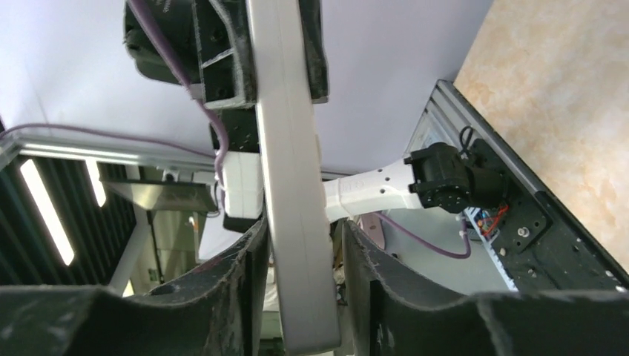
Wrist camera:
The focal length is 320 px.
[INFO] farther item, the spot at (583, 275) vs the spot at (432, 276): The spot at (432, 276)
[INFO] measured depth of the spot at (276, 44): 11.6 centimeters
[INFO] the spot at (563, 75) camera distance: 41.0 centimeters
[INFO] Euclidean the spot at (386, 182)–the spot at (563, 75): 26.5 centimeters
